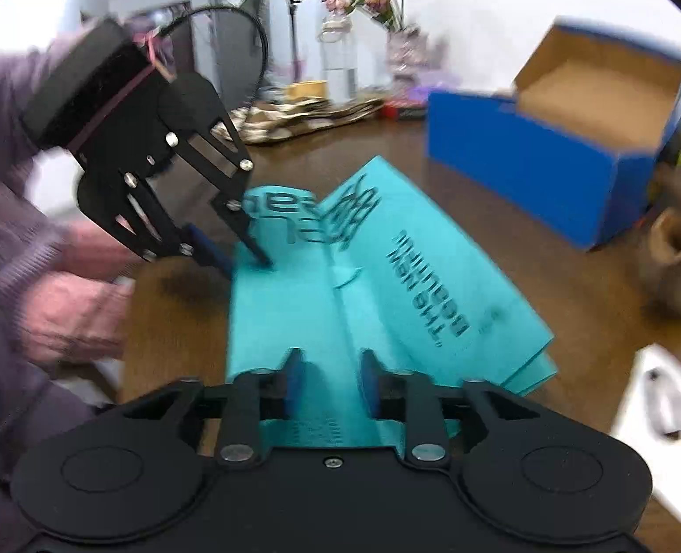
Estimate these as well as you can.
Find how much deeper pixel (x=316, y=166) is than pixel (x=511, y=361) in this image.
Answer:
Approximately 30.5 cm.
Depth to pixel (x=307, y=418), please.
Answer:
Roughly 12.6 cm from the viewpoint.
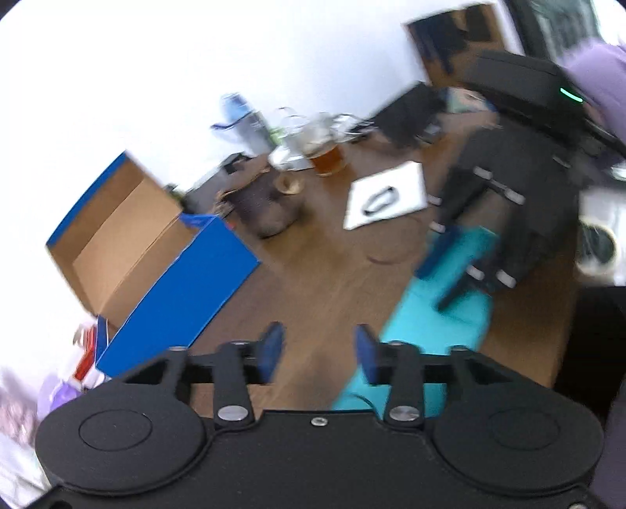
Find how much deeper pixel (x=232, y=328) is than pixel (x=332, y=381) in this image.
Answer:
Approximately 12.7 cm.
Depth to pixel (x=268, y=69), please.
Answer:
Roughly 69.7 cm from the viewpoint.
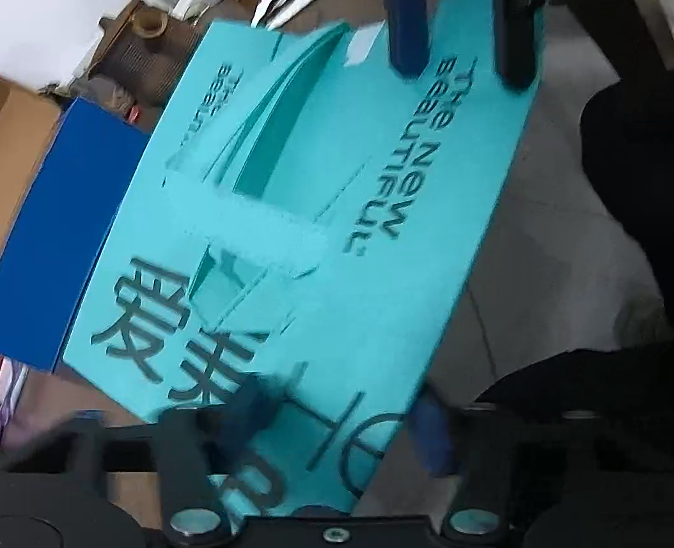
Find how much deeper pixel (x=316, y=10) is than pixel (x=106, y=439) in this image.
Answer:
Approximately 20.1 cm.
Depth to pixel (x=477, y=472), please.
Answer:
Roughly 7.3 cm from the viewpoint.
